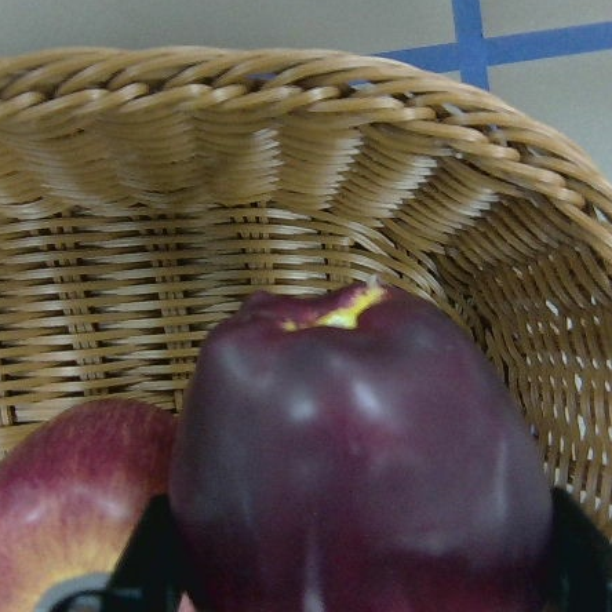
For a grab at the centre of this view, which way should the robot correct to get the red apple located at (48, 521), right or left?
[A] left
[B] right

A

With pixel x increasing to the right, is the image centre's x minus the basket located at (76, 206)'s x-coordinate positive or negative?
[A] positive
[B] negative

A

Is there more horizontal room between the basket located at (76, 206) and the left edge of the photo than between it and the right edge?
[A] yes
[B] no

B

